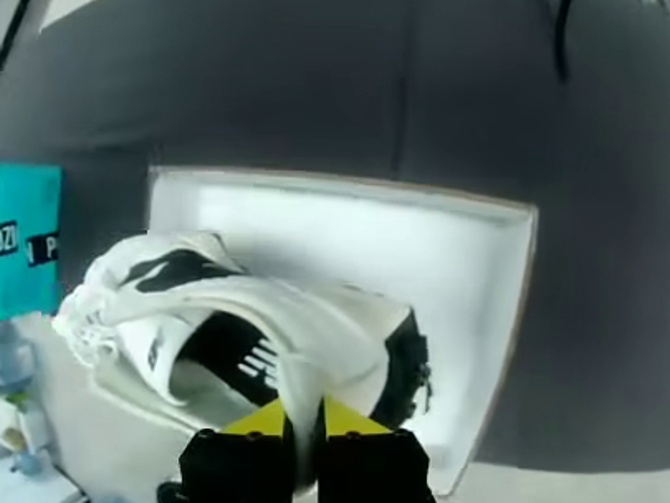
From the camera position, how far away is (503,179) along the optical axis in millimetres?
347

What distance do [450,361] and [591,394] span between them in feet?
0.691

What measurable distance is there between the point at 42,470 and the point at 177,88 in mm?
3371

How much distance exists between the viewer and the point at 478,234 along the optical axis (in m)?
0.353

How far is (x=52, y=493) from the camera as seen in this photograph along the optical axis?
1598mm

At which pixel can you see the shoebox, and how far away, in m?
(455, 258), 0.360 m

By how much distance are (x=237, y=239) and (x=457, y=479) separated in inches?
14.64

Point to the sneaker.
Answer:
[242, 331]

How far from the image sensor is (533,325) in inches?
13.68

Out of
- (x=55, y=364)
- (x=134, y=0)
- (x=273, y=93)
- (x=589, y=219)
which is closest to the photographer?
(x=589, y=219)

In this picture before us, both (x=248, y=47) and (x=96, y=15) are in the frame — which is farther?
(x=96, y=15)

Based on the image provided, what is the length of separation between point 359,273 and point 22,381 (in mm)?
2782

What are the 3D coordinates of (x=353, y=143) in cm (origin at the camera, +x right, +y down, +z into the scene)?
(2.2, -12.3, 38.3)

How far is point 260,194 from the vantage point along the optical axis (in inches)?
16.06

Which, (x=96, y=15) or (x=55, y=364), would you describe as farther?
(x=55, y=364)

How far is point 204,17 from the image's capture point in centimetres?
41.5

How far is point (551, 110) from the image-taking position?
1.063 feet

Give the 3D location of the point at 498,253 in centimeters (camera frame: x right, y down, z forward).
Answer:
(17.7, 0.1, 34.9)

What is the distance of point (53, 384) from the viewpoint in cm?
172.7
